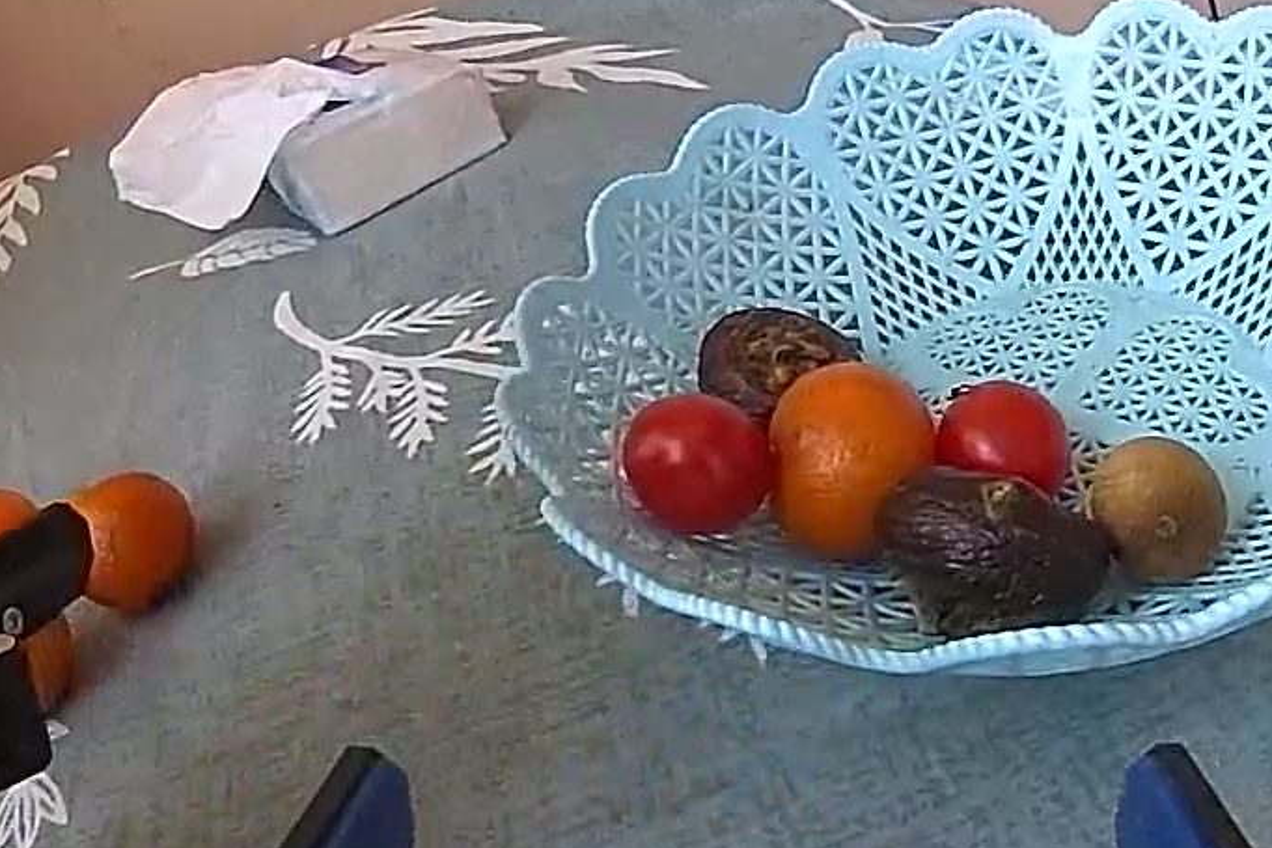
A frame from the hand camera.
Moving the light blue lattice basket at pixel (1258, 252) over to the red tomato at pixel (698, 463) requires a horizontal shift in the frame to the left.
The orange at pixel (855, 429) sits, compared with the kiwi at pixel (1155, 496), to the left in the photo.
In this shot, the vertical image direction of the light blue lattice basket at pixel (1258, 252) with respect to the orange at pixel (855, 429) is up.
